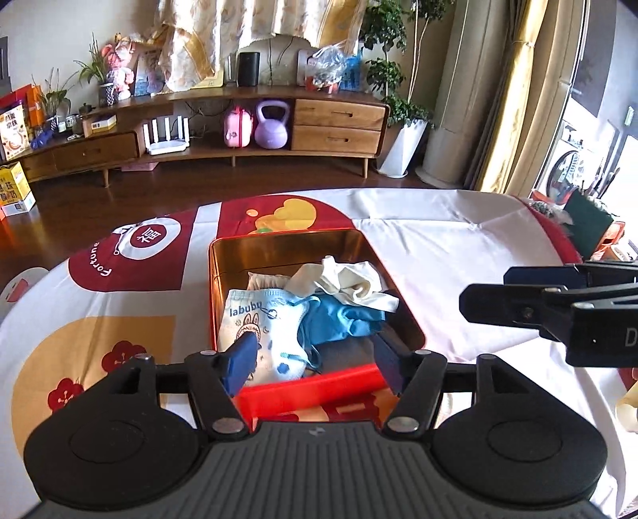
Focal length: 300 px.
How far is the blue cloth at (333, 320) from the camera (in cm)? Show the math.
Physical size: about 5.2 cm
Edges: (315, 293), (345, 338)
Apparent size = sqrt((345 - 315)^2 + (338 - 293)^2) = 54 px
Distance from the camera = focal length * physical size / apparent size = 300 * 5.2 / 54 = 28.9 cm
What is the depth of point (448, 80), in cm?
140.6
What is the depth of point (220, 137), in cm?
157.2
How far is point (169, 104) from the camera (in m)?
1.320
